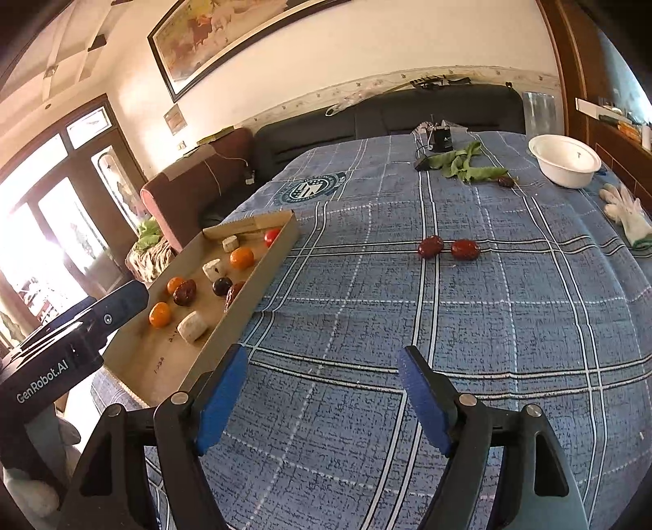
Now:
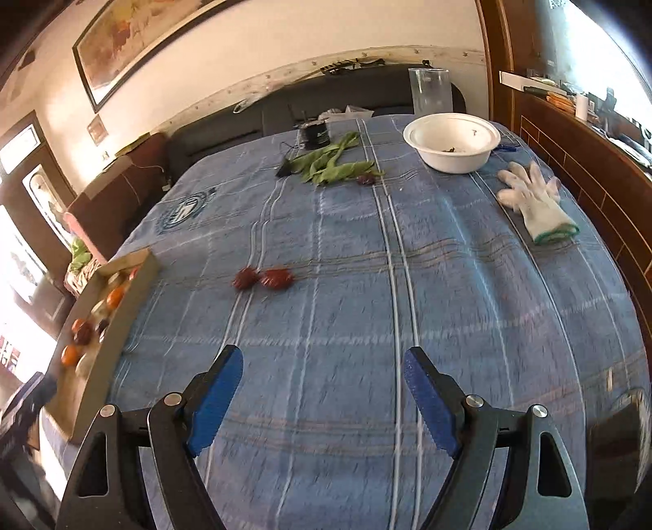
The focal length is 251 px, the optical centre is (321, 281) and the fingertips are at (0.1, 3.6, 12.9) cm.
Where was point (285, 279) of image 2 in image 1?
[474, 250]
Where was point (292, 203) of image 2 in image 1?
[447, 191]
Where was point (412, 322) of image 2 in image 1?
[576, 292]
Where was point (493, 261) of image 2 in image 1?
[612, 256]
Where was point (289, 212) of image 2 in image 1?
[448, 199]
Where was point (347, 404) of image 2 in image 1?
[553, 352]
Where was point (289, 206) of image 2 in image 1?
[445, 193]
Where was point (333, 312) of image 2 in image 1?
[522, 281]
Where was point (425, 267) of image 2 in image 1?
[573, 253]
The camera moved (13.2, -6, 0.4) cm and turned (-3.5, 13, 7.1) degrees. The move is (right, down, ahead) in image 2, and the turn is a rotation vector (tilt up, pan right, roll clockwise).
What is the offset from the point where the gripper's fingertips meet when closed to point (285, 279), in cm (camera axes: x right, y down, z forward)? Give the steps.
Match in image 1: (474, 250)
Lens distortion: too large to triangulate
Depth by eye ≈ 24.3 cm
Right of the camera = (x - centre x) · depth / focal length = (285 - 321) · 24.3 / 251 = -3.5 cm
Down from the camera = (y - centre y) · depth / focal length = (279 - 281) · 24.3 / 251 = -0.2 cm
From the fingertips = (right, down, depth) - fingertips = (-3.5, -0.2, 24.3) - (0.1, 3.6, 12.9) = (-3.6, -3.8, 11.4) cm
Between the fingers? no
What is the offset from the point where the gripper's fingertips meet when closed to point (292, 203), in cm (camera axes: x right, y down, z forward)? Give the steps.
Match in image 1: (447, 191)
Lens distortion: too large to triangulate
Depth by eye ≈ 33.0 cm
Right of the camera ≈ -4.0 cm
Down from the camera ≈ -10.7 cm
From the fingertips = (right, down, depth) - fingertips = (-4.0, -10.7, 33.0) - (0.1, 3.6, 12.9) = (-4.1, -14.3, 20.1) cm
Between the fingers? no
